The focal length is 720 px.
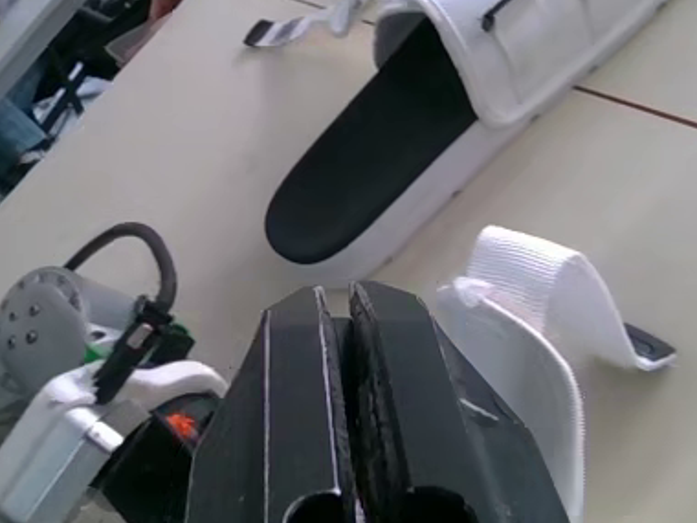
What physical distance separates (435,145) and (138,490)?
0.195 metres

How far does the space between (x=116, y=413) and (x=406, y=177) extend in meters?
0.167

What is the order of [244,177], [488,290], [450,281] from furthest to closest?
[244,177], [450,281], [488,290]

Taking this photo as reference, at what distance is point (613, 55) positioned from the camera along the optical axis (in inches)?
13.48

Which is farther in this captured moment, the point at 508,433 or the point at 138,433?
the point at 138,433

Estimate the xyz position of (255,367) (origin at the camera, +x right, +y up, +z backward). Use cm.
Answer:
(-1.0, -1.1, -7.7)

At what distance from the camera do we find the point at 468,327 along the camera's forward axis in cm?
20.8

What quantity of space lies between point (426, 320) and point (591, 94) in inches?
11.30

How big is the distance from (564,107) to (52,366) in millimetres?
252

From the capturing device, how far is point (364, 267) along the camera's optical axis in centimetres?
34.2

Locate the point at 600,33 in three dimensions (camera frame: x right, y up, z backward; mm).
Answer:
(113, 103, -331)

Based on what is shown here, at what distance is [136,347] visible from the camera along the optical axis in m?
0.243

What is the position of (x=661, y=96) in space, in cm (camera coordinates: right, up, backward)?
(13.3, 7.1, -31.5)

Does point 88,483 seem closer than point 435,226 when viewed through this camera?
Yes

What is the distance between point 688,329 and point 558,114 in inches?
4.93

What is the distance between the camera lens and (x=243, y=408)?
0.071m

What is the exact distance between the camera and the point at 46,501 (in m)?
0.222

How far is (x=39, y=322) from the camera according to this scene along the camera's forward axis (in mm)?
265

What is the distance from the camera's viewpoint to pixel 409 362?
0.248 feet

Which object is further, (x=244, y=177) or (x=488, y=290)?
(x=244, y=177)

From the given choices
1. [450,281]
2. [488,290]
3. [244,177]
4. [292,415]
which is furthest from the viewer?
[244,177]

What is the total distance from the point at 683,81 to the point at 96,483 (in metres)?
0.283

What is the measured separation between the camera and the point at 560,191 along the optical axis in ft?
1.050
